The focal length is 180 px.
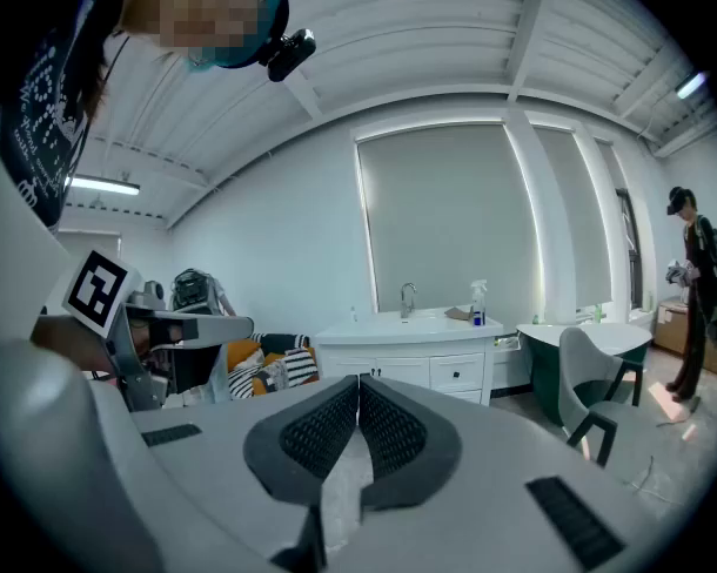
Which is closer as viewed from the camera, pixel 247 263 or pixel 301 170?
pixel 301 170

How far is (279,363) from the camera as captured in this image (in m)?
1.112

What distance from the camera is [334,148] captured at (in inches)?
57.09

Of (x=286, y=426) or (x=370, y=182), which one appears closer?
(x=286, y=426)

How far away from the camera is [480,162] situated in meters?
1.224

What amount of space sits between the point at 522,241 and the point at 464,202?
628mm

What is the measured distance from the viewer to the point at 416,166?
1.392 meters

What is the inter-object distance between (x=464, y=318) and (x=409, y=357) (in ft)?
1.536

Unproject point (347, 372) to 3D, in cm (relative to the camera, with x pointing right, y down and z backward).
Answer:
(-6.6, 50.4, -95.8)

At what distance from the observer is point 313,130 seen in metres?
1.501

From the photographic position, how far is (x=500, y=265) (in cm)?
124.9

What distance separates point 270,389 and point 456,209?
1.962m

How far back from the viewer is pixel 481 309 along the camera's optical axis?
786mm

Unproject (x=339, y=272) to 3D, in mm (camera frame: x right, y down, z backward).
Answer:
(-164, -114, -1466)

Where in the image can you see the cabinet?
(411, 350)

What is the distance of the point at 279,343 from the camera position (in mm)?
1576

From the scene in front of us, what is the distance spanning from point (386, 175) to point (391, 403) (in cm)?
179.6

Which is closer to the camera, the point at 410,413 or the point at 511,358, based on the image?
the point at 410,413
